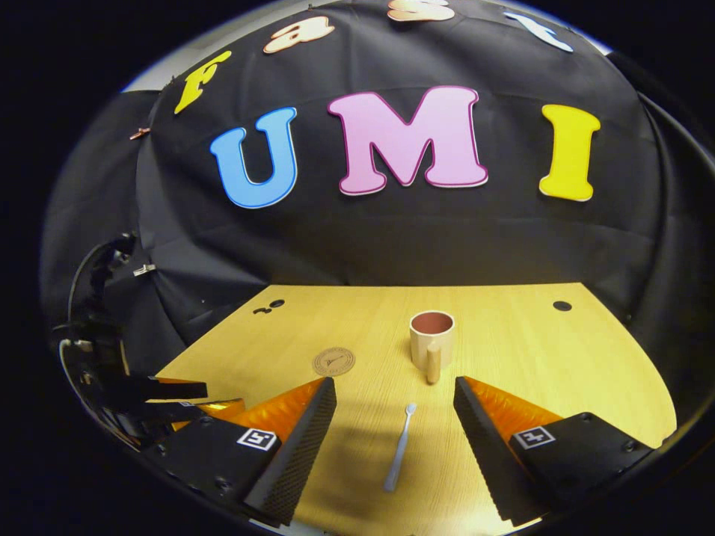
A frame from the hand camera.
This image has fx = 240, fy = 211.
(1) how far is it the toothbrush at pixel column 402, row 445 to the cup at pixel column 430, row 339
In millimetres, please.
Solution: 192
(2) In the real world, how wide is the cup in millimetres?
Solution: 66
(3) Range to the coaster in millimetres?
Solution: 442
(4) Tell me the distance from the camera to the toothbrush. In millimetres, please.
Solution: 247
